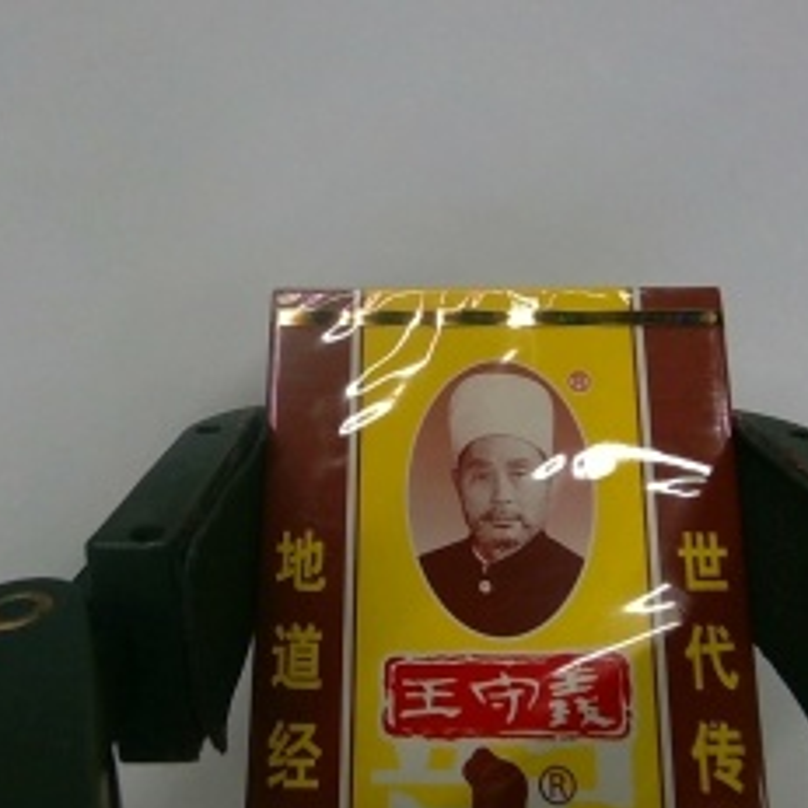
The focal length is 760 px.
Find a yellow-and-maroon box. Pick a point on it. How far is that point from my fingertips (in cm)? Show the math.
Where the fingertips would meet: at (484, 470), depth ≈ 11.4 cm
Yellow-and-maroon box: at (505, 648), depth ≈ 8.1 cm
Ahead = object depth − fingertip depth = 8.1 − 11.4 = -3.3 cm
Right of the fingertips ≈ 0.0 cm
Down from the fingertips ≈ 1.7 cm
Total distance = √(ahead² + right² + down²) = √((-3.3)² + 0.0² + 1.7²) = 3.7 cm
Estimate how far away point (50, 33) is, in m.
0.17
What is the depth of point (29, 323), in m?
0.14
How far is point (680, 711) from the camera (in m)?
0.08
